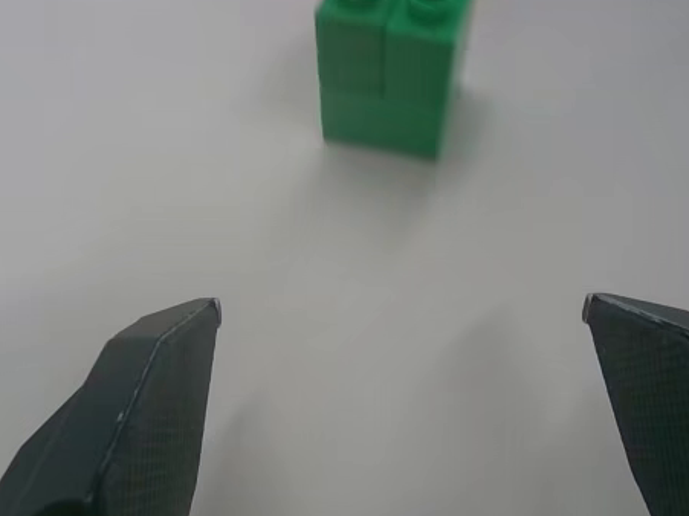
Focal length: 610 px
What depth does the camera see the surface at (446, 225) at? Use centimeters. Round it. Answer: 14cm
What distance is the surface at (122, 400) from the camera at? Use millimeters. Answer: 64mm
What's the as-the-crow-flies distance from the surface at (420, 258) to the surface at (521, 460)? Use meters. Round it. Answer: 0.05m
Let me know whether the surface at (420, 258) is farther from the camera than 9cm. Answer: yes
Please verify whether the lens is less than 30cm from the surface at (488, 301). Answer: yes
